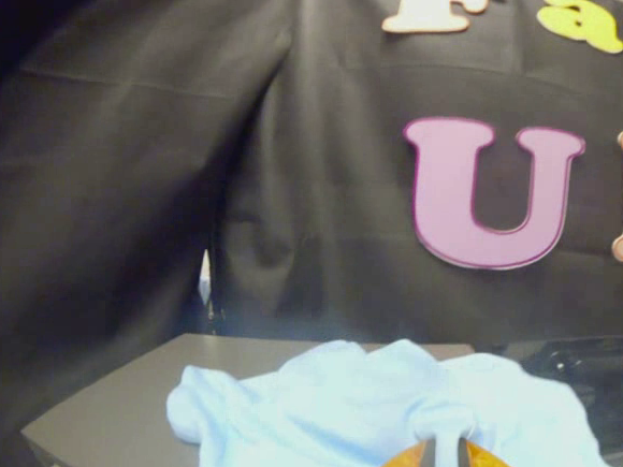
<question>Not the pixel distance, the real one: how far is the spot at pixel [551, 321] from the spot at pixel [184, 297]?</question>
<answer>approx. 639 mm</answer>
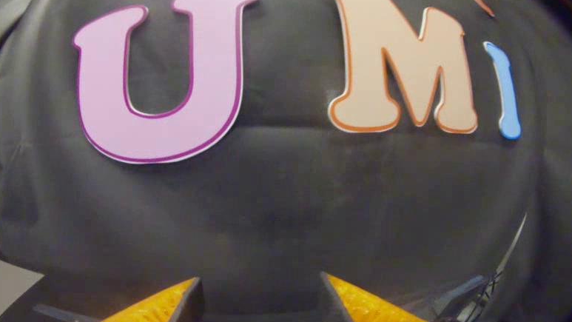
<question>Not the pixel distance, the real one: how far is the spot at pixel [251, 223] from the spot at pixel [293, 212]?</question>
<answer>approx. 51 mm</answer>
